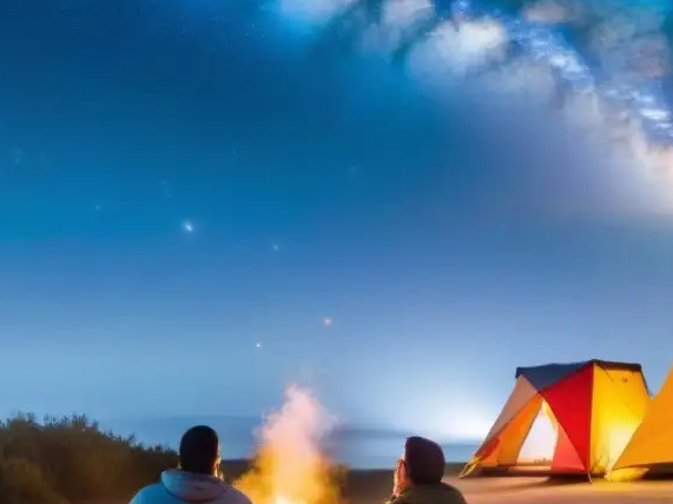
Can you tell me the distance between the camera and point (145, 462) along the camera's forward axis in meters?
19.2

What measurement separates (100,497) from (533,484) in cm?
814

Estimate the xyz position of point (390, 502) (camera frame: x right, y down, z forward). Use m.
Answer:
(0.28, 1.31, 4.67)

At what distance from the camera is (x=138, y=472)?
18.6 m

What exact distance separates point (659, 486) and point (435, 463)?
11016 millimetres

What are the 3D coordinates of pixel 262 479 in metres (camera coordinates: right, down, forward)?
(-1.14, 3.49, 13.72)

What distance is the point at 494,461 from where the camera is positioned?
19169 millimetres

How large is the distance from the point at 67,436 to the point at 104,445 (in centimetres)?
78

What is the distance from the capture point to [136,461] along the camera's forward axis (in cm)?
1905

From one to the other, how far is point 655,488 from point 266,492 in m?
6.57

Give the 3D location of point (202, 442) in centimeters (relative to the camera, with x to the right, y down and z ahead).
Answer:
(-70, 99, 466)

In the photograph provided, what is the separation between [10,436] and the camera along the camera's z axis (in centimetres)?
1763

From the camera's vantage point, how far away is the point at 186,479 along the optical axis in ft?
15.0

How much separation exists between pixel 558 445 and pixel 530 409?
42.9 inches

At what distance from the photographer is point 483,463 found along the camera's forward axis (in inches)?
751

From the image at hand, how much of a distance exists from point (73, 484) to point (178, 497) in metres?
13.3

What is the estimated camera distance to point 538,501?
13.6 m

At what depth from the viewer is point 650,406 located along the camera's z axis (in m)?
15.7
